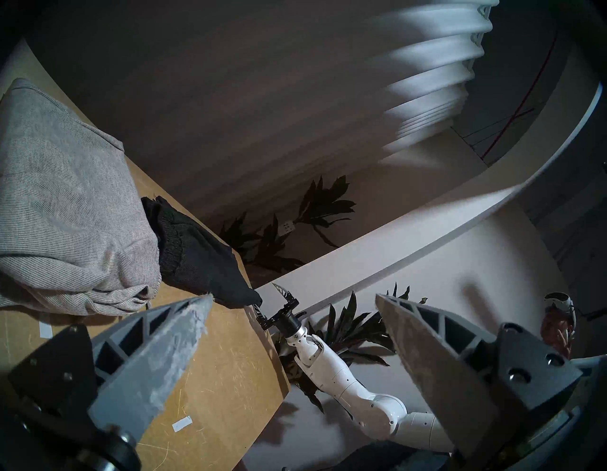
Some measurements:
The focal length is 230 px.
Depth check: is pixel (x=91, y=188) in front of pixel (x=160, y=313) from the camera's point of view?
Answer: No.
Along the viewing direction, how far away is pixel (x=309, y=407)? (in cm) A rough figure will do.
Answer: ~147 cm.
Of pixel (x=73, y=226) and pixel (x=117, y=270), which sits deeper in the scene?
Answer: Pixel (x=117, y=270).
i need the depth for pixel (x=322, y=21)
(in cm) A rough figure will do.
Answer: ~82 cm.
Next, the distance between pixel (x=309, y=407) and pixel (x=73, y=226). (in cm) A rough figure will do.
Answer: ~180 cm.
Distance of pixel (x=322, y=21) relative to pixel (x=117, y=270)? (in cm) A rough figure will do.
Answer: ~113 cm.
